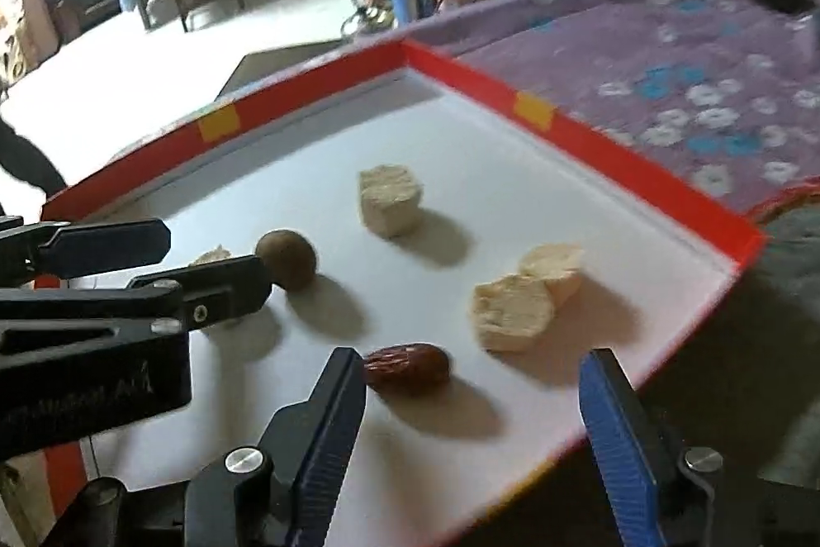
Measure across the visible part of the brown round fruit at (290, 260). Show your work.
Physical span ≈ 2.6 cm
Endpoints: (271, 232), (307, 286)
Span in the image = √((307 − 271)² + (286 − 232)²) = 65 px
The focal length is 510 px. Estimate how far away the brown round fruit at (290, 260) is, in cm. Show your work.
Depth = focal length × physical span ÷ span in the image = 510 × 2.6 ÷ 65 = 20.4 cm
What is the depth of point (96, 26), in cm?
307.1
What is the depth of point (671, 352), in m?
0.144
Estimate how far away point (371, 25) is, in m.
1.914
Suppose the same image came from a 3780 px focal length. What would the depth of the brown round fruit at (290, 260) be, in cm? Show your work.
Depth = focal length × physical span ÷ span in the image = 3780 × 2.6 ÷ 65 = 151.2 cm
